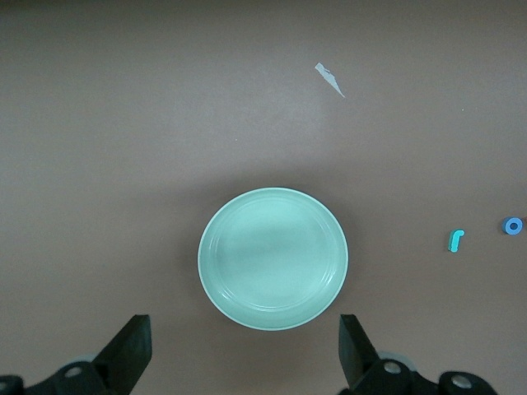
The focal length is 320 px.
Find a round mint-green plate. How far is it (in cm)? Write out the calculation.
Pixel: (273, 253)
Endpoints: (198, 259), (347, 259)
Apparent size = 347 - 198 = 149 px
Actual size ≈ 19.7 cm
Depth = focal length * actual size / apparent size = 320 * 19.7 / 149 = 42.3 cm
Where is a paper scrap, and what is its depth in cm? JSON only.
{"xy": [321, 69], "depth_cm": 40.5}
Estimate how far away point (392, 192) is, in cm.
43.5
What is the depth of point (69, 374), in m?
0.101
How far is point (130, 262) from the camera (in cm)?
44.1
